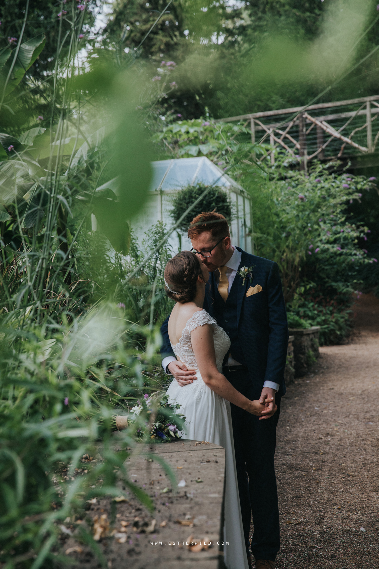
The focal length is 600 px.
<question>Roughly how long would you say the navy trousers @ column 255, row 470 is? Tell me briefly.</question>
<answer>The longest measurement of the navy trousers @ column 255, row 470 is around 96 centimetres.</answer>
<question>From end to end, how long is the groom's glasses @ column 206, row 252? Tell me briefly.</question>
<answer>At its longest, the groom's glasses @ column 206, row 252 measures roughly 16 centimetres.</answer>
